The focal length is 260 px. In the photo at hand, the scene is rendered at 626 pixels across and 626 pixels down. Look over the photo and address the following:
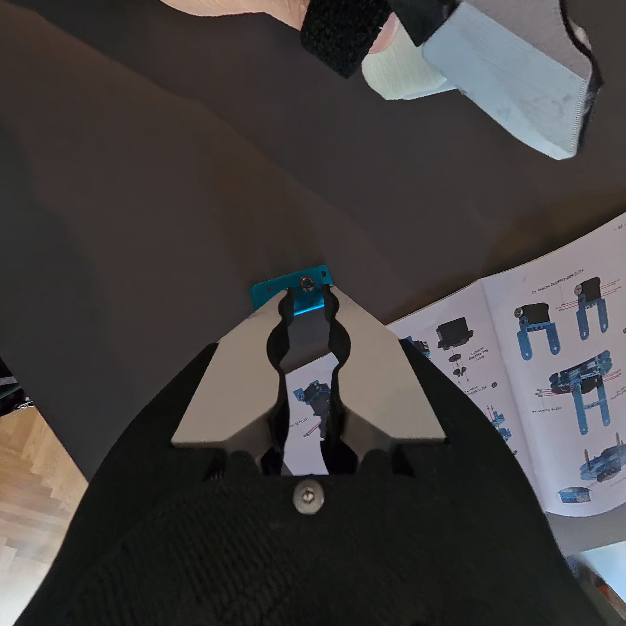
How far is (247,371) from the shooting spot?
0.083 meters

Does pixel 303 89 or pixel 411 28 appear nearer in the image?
pixel 411 28

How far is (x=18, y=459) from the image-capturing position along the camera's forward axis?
1389 mm

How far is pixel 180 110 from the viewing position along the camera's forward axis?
153 millimetres

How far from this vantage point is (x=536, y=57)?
6.8cm

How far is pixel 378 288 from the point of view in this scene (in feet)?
0.644

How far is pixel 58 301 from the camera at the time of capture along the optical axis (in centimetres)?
17.8

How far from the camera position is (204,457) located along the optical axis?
6.0cm

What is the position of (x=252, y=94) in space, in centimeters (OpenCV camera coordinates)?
(-3.5, -12.7, 15.4)

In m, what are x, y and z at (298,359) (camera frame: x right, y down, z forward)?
(-0.011, 0.037, 0.208)

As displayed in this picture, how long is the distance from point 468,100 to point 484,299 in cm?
13.3

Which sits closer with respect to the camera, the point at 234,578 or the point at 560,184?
the point at 234,578

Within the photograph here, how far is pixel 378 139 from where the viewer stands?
0.546 feet

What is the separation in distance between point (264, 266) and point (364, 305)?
8.0cm

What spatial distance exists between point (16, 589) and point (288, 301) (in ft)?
9.799

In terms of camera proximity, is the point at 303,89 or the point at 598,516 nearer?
the point at 303,89

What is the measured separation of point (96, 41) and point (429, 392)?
0.232 meters
